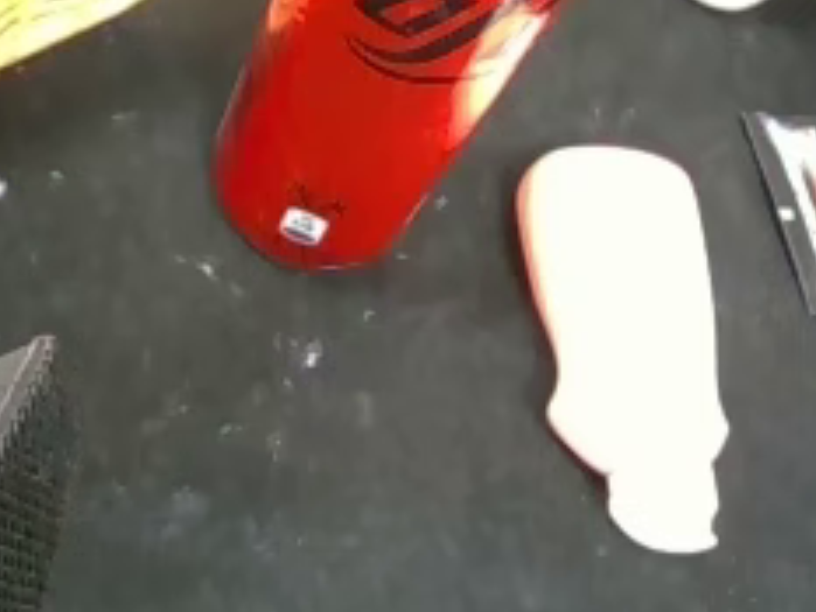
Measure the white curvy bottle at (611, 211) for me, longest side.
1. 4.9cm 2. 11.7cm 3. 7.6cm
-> 2.
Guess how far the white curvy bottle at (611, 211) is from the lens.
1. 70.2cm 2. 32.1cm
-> 2.
